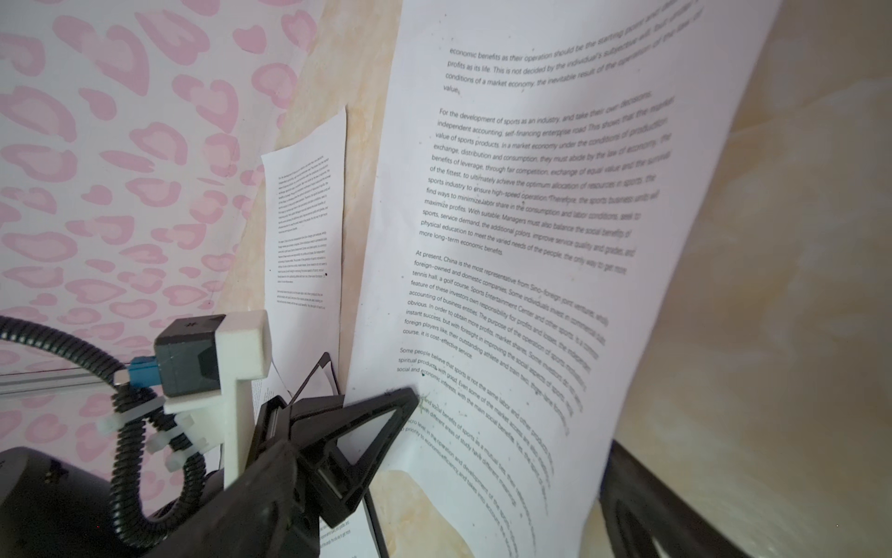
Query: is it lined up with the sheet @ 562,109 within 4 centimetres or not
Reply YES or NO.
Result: NO
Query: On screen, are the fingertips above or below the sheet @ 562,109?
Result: below
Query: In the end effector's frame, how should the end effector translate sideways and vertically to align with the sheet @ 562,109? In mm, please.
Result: 64 millimetres to the right / 89 millimetres up
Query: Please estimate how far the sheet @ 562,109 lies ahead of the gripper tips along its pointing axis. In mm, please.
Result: 121 millimetres
